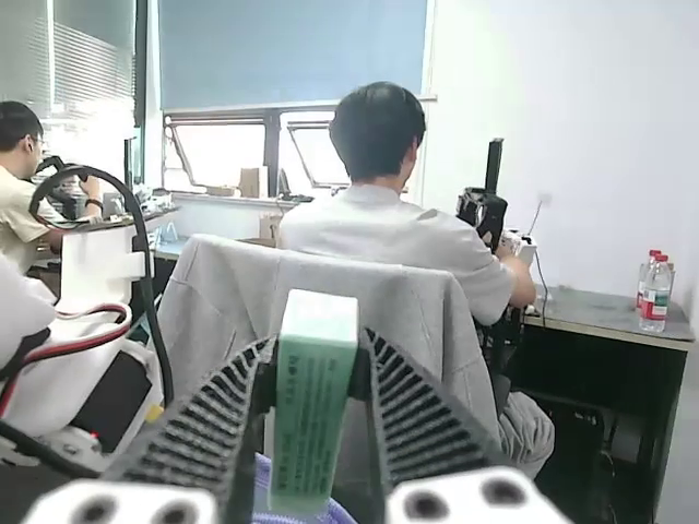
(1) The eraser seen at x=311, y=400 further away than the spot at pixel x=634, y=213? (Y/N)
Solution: N.
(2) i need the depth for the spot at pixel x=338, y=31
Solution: ~2.27 m.
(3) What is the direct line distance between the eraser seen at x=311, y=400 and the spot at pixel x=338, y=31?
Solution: ~2.39 m.
